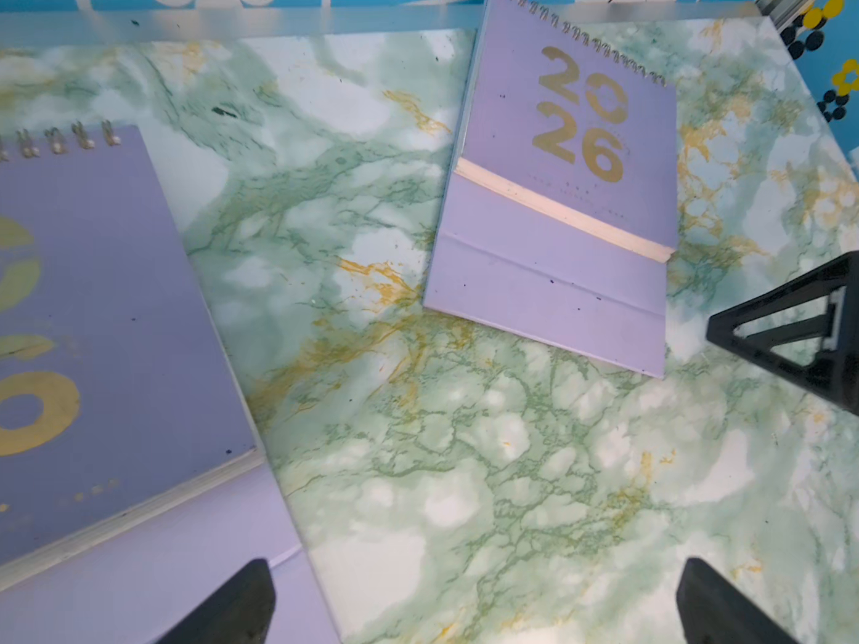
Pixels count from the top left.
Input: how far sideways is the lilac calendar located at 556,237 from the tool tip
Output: About 5.3 centimeters right, I think.
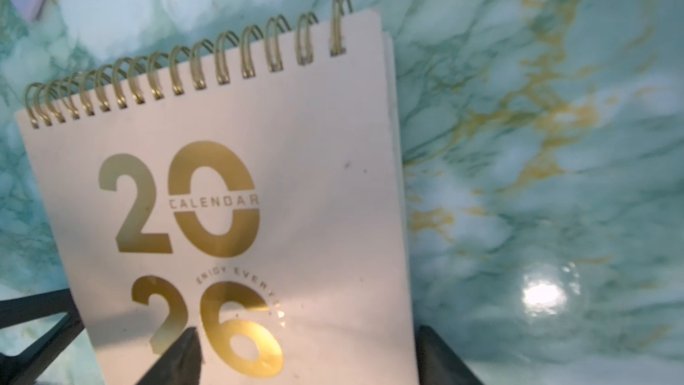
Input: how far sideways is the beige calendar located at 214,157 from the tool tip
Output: About 2.8 centimeters left, I think.
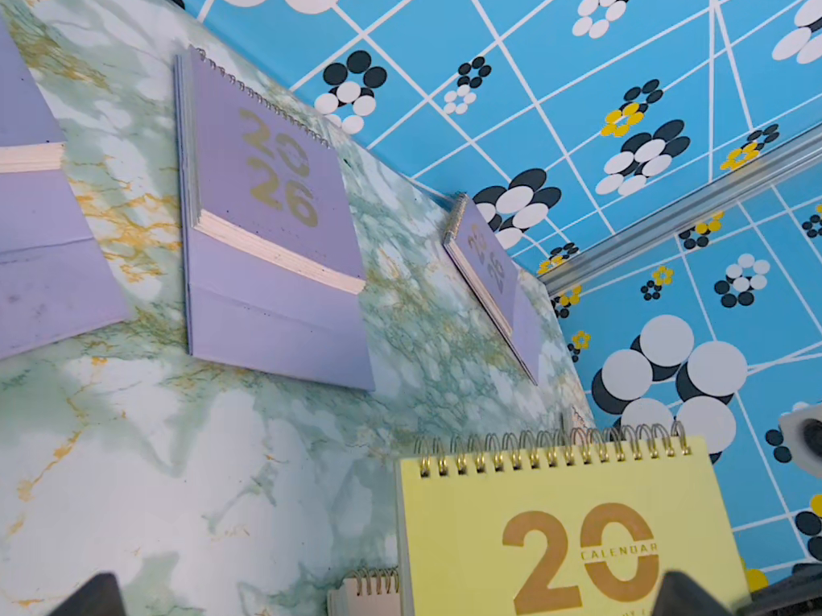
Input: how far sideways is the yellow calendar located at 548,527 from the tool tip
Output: About 7.3 centimeters right, I think.
